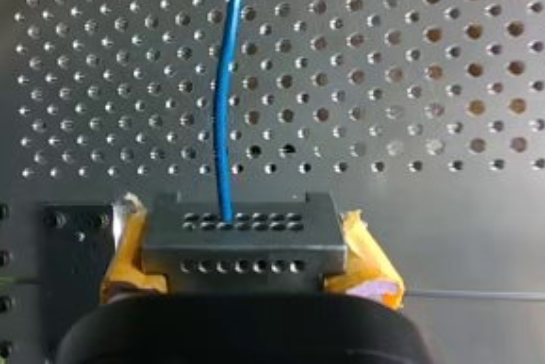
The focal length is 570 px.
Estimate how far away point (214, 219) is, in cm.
11.9
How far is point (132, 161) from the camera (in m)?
0.349
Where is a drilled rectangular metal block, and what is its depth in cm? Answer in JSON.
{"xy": [270, 251], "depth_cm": 11.1}
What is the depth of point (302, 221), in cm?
11.8
